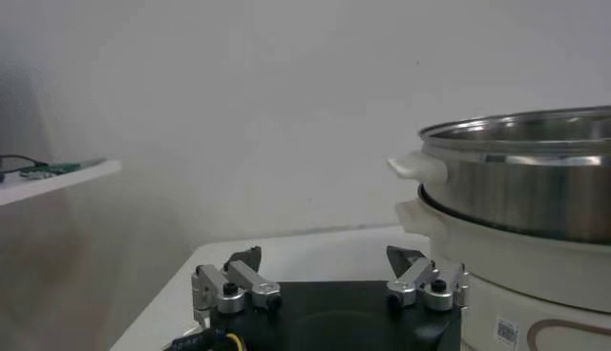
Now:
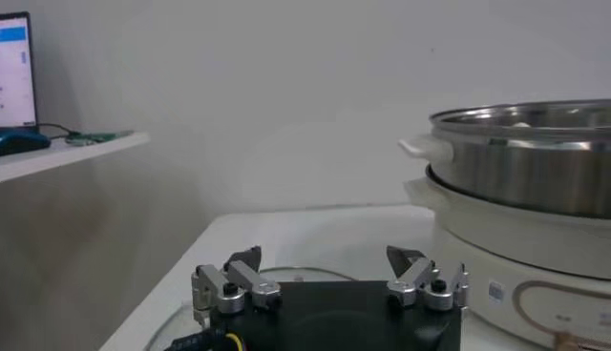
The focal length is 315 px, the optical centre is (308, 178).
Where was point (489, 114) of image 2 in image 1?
[482, 127]
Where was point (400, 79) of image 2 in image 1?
[386, 95]
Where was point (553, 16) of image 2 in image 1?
[537, 25]
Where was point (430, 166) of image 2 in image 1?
[422, 187]
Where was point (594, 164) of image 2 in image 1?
[606, 181]
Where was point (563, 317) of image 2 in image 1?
out of view
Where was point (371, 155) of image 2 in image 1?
[361, 175]
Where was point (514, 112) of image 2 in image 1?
[509, 123]
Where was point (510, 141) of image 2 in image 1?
[508, 157]
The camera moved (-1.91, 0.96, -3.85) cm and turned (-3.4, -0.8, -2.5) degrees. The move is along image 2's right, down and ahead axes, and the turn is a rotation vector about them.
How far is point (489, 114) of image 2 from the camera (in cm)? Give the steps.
Match in image 1: (482, 127)
Lens distortion: small
With the camera's turn undone = (482, 127) rotated by (3.4, 0.8, 2.5) degrees = (492, 115)
Shift in x = 492 − 489 = 3 px, too small to triangulate
Depth by eye ≈ 47.5 cm
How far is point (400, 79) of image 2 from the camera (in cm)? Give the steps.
Match in image 1: (386, 95)
Lens distortion: small
With the camera's turn undone = (386, 95) rotated by (3.4, 0.8, 2.5) degrees = (396, 78)
Shift in x = 396 − 400 = -4 px, too small to triangulate
Depth by eye ≈ 63.9 cm
